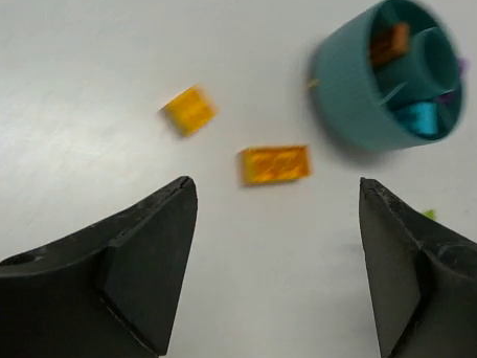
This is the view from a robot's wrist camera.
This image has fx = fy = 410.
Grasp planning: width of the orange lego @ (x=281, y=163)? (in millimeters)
Probably around 32 millimeters.
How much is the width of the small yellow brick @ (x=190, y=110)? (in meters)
About 0.035 meters across.
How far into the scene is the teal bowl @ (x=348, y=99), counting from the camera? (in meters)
I'd estimate 0.385 meters.
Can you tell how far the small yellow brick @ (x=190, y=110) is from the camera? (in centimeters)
It's 34.3 centimeters away.
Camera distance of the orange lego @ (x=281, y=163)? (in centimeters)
The depth is 38.8 centimeters.
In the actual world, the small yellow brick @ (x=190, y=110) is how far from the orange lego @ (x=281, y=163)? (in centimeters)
It comes to 9.9 centimeters.
